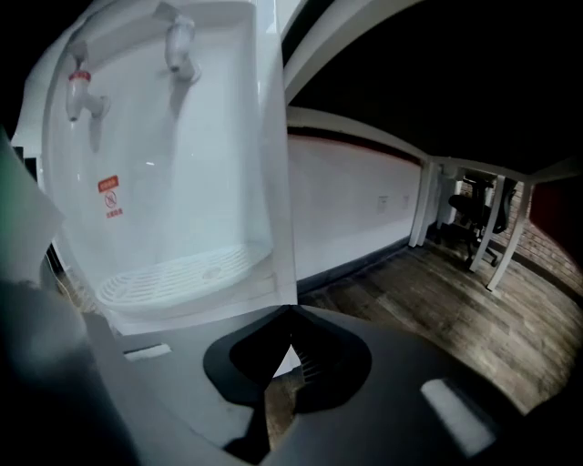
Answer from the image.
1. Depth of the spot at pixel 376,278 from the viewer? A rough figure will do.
68cm.
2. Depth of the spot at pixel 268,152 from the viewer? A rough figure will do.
12cm.
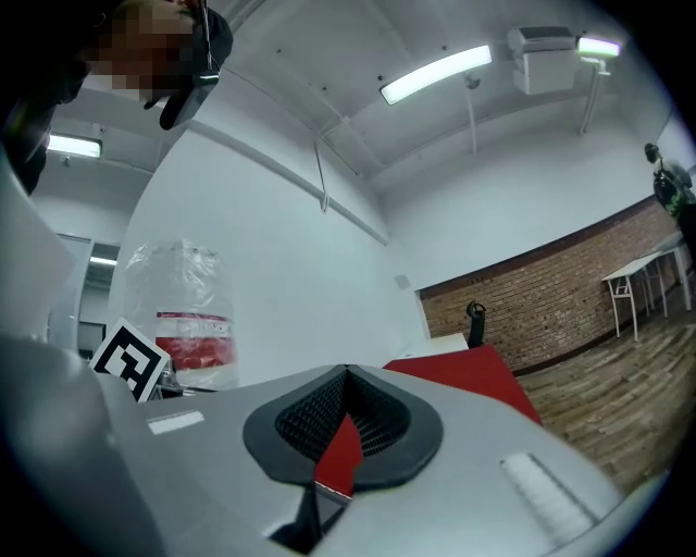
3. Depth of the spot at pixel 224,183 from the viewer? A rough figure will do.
59cm.
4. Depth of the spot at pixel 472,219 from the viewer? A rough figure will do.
163cm.
